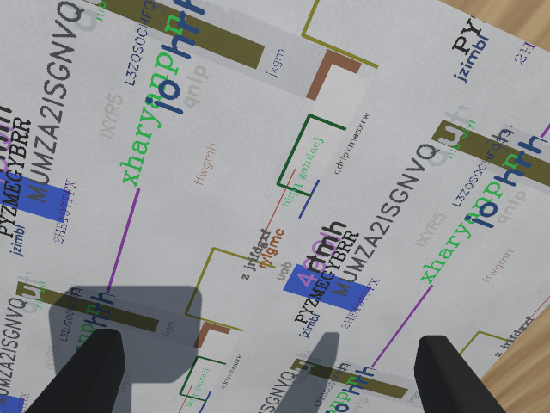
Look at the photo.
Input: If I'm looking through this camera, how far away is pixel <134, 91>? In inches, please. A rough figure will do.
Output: Estimated at 5in.
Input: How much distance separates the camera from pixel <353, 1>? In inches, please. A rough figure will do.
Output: Roughly 5in.
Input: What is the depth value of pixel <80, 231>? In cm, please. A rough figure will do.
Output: Around 15cm.
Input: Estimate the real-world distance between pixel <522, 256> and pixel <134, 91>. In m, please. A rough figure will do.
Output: approx 0.13m
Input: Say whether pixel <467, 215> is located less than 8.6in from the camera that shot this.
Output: yes
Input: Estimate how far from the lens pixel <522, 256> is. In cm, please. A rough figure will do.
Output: The camera is 16cm from pixel <522, 256>.
